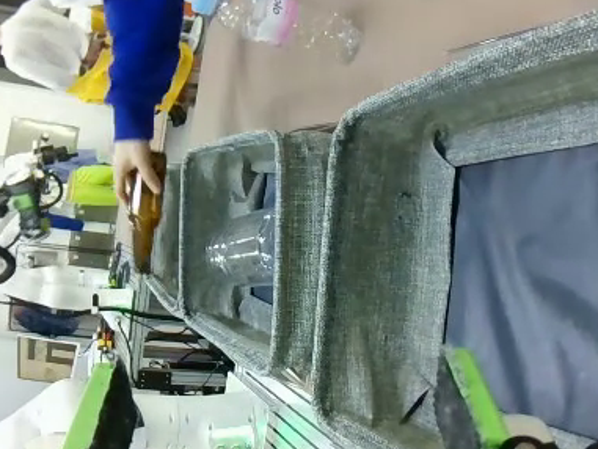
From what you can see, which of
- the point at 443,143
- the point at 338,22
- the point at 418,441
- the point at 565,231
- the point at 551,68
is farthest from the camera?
the point at 338,22

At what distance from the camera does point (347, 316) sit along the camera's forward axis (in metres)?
0.400

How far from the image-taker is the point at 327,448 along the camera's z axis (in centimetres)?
79.3

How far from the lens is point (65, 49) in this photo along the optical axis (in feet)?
7.486

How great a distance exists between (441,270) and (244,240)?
1.282 ft

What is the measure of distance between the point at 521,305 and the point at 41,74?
245.4 centimetres

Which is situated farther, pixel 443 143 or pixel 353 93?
pixel 353 93

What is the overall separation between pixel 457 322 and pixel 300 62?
1.422 feet

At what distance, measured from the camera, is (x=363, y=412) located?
15.13 inches

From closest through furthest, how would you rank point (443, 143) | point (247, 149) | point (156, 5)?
point (443, 143), point (247, 149), point (156, 5)

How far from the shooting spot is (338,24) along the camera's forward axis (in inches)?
21.54

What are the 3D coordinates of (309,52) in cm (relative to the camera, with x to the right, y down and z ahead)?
(1.5, -21.1, 67.4)

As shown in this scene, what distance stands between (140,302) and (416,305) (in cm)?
215.9

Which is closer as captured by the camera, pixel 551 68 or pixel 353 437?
pixel 551 68

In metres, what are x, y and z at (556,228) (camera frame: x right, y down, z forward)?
(0.150, 0.003, 0.309)

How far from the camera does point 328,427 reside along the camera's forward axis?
0.367 m

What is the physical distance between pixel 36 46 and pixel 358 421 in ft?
7.784

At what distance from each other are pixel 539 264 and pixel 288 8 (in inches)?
13.52

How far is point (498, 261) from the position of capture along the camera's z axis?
350mm

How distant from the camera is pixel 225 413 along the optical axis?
3.290 feet

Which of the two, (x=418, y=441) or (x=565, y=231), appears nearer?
(x=565, y=231)

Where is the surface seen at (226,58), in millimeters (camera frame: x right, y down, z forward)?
(-130, -303, 1003)

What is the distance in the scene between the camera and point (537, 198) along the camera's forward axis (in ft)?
1.064
